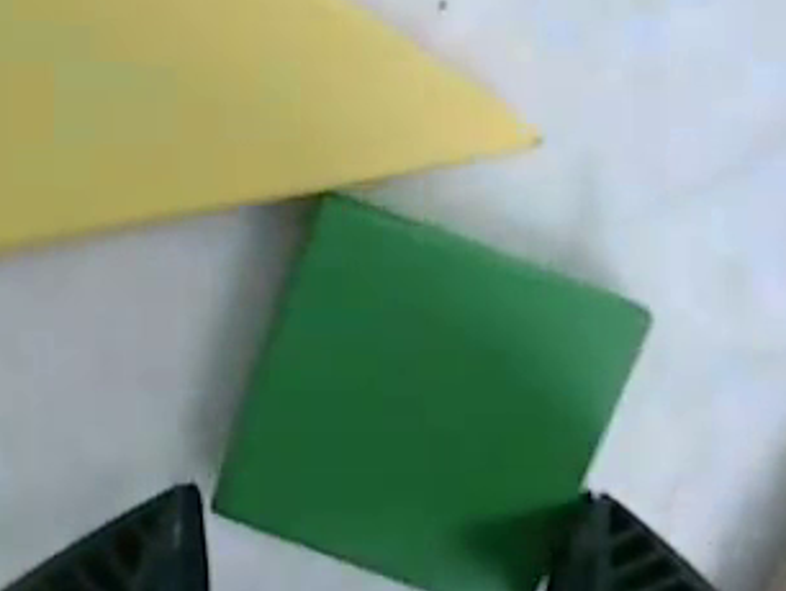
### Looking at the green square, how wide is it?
Around 3.7 centimeters

